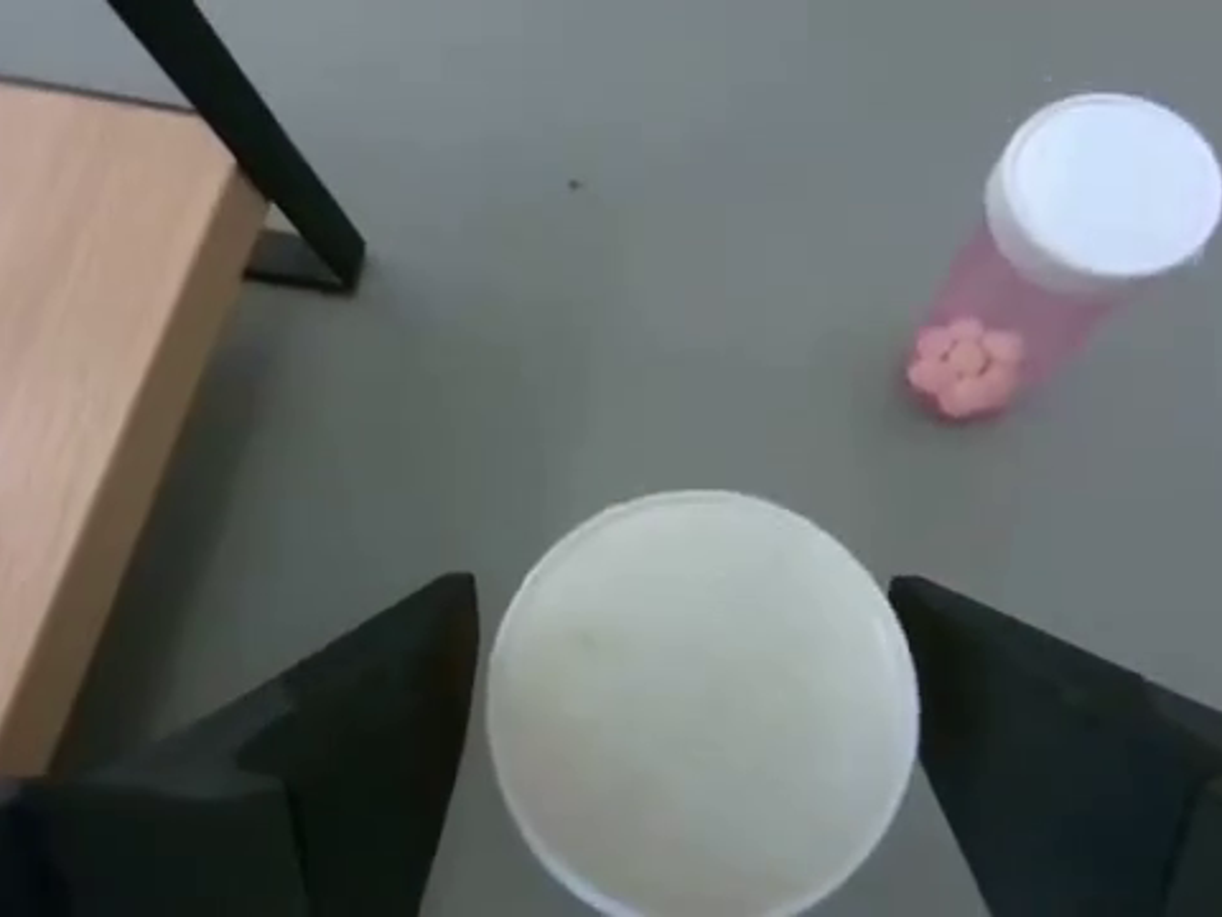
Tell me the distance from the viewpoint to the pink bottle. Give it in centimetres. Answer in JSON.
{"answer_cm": 10.4}

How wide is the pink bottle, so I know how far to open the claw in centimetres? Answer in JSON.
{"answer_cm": 2.4}

